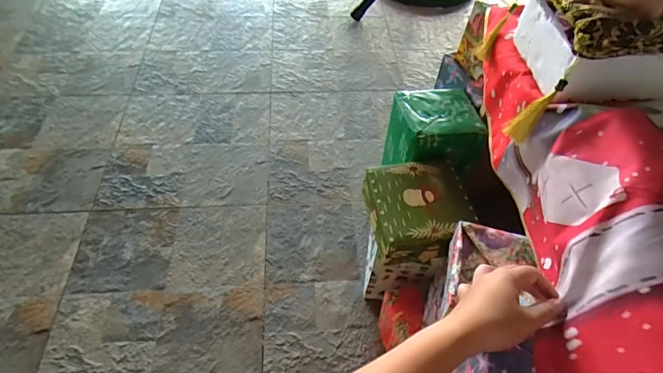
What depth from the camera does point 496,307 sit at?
351 mm

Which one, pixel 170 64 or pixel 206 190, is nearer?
pixel 206 190

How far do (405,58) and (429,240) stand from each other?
92.4 cm

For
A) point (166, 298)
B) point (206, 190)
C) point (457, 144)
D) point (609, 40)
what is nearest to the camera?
point (609, 40)

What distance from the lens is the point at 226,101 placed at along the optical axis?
1.221 m

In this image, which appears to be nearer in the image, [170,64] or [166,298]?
[166,298]

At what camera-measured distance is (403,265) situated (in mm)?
719

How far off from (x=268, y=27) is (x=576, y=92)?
1.218 metres

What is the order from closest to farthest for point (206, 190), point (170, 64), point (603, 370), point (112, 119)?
1. point (603, 370)
2. point (206, 190)
3. point (112, 119)
4. point (170, 64)

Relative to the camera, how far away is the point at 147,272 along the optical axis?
873mm

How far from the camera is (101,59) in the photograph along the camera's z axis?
1369mm

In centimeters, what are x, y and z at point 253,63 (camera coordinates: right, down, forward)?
(-25.7, -40.4, 133.8)

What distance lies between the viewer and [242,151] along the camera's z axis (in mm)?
1100

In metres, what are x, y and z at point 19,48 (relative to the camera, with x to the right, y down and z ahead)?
(-1.098, -0.487, 1.438)

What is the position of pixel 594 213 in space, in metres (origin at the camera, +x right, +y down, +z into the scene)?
(0.251, 0.026, 0.389)

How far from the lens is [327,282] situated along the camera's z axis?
2.860 feet

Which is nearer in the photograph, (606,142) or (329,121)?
(606,142)

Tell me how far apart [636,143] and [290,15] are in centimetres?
136.1

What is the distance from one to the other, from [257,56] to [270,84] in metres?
0.158

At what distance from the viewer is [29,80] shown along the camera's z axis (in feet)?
4.174

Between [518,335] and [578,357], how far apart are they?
56 mm

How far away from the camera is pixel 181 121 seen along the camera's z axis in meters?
1.176

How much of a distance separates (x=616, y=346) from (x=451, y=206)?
1.099 ft
